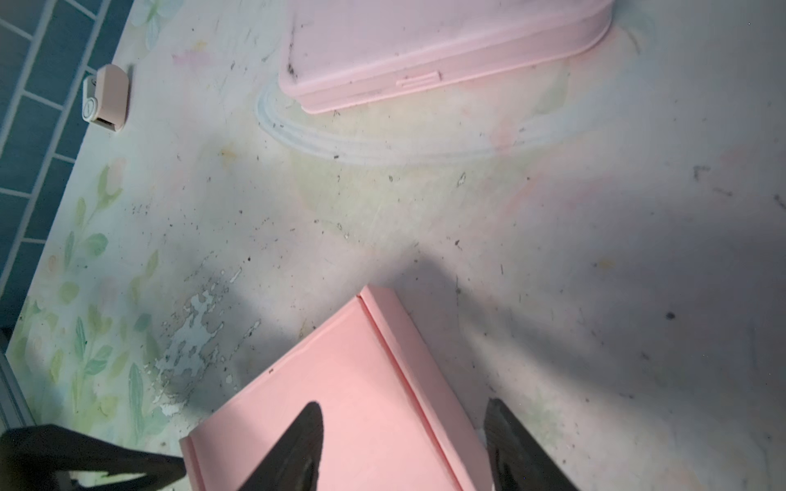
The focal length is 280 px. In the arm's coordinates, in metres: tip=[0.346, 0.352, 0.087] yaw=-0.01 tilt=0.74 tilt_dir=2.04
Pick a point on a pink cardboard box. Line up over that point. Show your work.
Pink cardboard box: at (402, 440)
Spot straight below the gripper: (428, 387)
Error right in the picture ≈ -0.012 m
Error up in the picture ≈ -0.022 m
Picture right, in the arm's axes = (cos(yaw), sin(yaw)) = (cos(-0.01), sin(-0.01)) = (1.000, -0.010)
Picture up, in the arm's axes = (-sin(yaw), cos(yaw)) = (0.010, 1.000)
Move = error right × picture right + error up × picture up = -0.012 × (1.000, -0.010) + (-0.022) × (0.010, 1.000) = (-0.012, -0.022) m
New position = tip + move = (0.346, 0.352) + (-0.012, -0.022) = (0.334, 0.330) m
Distance to move = √((-0.012)² + (-0.022)²) = 0.025 m
Lined up already (within 0.02 m)? 0.025 ≥ 0.02, so no
